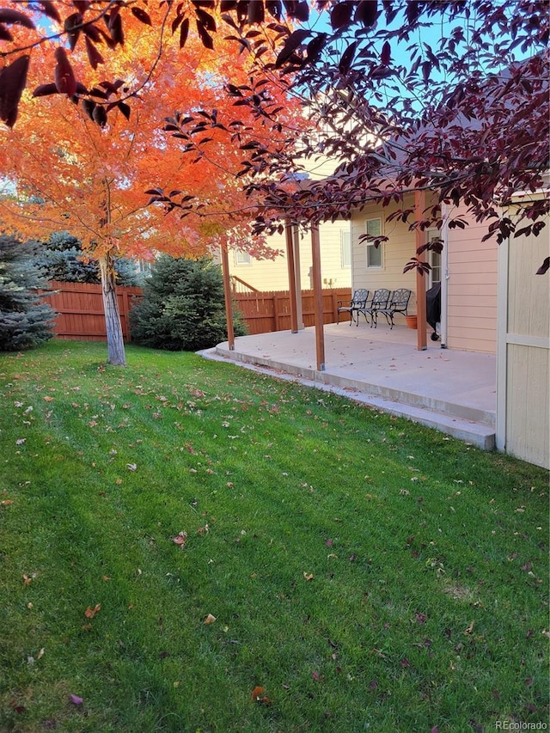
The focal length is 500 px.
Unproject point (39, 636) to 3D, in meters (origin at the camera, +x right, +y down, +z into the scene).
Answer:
(-0.97, 1.11, 2.07)

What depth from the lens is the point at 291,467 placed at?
393 centimetres

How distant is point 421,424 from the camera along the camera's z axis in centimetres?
485

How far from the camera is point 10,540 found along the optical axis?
2641mm

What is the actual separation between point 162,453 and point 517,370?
2.91 metres

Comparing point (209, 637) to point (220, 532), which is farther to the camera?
point (220, 532)

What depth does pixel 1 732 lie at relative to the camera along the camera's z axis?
166 cm

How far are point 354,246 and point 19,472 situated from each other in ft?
34.4

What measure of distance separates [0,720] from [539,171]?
290 cm

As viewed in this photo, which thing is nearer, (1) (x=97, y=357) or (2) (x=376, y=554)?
(2) (x=376, y=554)

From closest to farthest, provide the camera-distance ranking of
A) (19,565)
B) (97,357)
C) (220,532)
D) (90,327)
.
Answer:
(19,565) → (220,532) → (97,357) → (90,327)

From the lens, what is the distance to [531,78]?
84.5 inches

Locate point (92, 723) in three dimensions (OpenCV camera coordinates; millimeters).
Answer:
(-625, 1223, 1718)

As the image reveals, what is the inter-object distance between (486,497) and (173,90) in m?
4.91

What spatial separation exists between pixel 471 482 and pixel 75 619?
9.28ft

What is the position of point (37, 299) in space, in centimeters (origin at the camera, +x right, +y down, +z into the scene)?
(-431, -121, 910)

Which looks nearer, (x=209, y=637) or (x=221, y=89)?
(x=209, y=637)

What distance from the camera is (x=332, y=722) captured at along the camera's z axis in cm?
181

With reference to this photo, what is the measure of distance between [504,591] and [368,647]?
2.79ft

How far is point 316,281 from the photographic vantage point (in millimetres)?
7039

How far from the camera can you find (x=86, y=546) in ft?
8.73

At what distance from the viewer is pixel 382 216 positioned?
37.1 feet

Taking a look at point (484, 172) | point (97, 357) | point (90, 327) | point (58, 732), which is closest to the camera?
point (58, 732)
